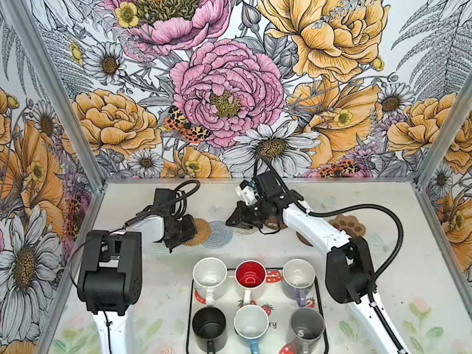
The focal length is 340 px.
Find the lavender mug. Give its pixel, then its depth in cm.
(298, 276), 96.6 cm
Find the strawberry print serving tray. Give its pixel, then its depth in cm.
(271, 328), 89.2 cm
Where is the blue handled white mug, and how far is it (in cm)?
(251, 322), 85.9 cm
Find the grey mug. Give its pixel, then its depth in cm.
(307, 326), 86.0 cm
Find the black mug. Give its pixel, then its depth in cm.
(209, 326), 87.5 cm
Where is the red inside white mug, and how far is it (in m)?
(250, 275), 0.965 m
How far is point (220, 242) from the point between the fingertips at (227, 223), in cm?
6.5
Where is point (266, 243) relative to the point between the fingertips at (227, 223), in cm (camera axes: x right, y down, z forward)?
12.3, 6.3, 1.6
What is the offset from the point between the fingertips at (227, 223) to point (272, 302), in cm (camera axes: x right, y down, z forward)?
13.1, 21.3, -12.3
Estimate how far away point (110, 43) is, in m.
0.92
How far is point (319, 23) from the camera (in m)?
0.89
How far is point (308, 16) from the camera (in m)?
0.87
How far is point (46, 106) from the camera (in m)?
0.97
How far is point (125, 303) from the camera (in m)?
0.58
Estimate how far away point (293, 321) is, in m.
0.79
